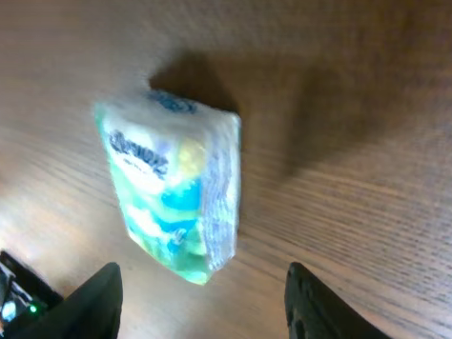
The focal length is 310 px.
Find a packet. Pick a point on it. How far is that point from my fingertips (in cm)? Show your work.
Where the fingertips would meet: pixel (197, 279), depth ≈ 9.5 cm
Packet: pixel (170, 138), depth ≈ 8.7 cm
Ahead = object depth − fingertip depth = 8.7 − 9.5 = -0.8 cm
Right of the fingertips ≈ -0.8 cm
Down from the fingertips ≈ -4.3 cm
Total distance = √(ahead² + right² + down²) = √((-0.8)² + (-0.8)² + (-4.3)²) = 4.4 cm
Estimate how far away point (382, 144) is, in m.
0.085
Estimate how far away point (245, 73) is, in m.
0.100
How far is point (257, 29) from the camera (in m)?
0.090
